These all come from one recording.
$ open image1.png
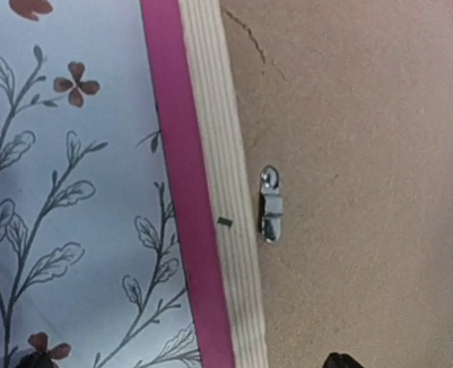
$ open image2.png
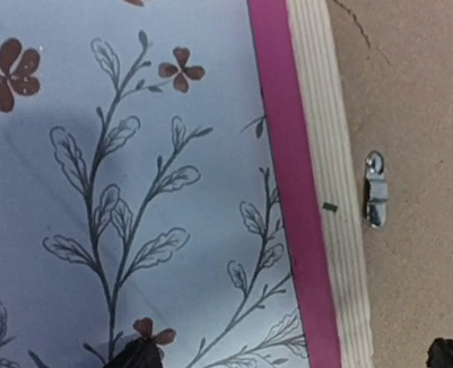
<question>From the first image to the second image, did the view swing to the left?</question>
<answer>Yes</answer>
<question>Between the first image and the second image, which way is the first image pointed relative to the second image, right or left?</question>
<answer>Right</answer>
